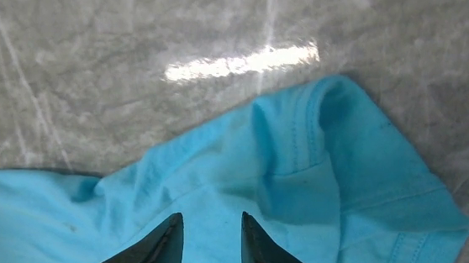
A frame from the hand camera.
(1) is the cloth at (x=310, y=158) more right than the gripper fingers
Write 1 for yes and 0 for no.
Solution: 1
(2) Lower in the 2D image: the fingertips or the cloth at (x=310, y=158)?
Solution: the fingertips
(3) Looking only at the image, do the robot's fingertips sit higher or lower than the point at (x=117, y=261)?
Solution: higher
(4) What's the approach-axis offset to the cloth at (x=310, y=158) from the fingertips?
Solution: 0.02 meters
